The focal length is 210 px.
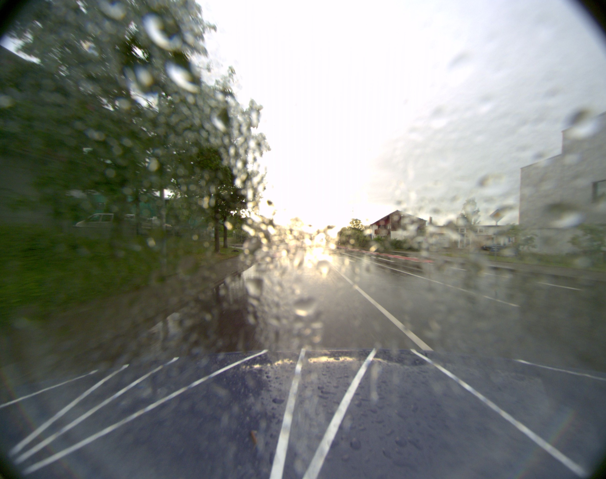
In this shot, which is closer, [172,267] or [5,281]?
[5,281]

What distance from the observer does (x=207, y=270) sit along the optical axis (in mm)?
10161

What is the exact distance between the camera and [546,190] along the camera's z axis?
22863 millimetres

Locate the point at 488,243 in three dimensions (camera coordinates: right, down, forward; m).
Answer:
(38.61, 0.32, 44.64)

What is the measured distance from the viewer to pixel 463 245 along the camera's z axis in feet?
152

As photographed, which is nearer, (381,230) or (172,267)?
(172,267)

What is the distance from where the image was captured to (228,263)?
13.4 m

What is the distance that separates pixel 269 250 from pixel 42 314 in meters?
23.2

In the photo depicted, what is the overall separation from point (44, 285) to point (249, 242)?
135 ft

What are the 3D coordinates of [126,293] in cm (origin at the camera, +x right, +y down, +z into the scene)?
(-500, 145, 600)

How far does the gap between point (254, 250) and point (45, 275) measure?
18586 millimetres

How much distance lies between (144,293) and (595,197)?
26532mm

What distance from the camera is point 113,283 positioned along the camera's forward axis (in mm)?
5630

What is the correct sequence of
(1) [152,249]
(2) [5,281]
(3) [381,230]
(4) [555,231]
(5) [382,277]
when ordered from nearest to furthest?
(2) [5,281] < (5) [382,277] < (1) [152,249] < (4) [555,231] < (3) [381,230]

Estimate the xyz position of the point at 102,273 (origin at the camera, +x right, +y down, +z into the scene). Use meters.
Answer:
(-5.49, 0.85, 5.79)

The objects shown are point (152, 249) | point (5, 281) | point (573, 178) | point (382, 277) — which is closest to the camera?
point (5, 281)

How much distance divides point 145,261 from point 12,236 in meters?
4.20

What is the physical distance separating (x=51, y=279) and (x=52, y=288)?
0.29 m

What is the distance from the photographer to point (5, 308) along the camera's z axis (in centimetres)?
357

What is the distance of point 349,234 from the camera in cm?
5232

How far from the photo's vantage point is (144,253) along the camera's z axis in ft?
34.7

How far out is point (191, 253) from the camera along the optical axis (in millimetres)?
14858

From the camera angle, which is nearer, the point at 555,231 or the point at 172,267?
the point at 172,267
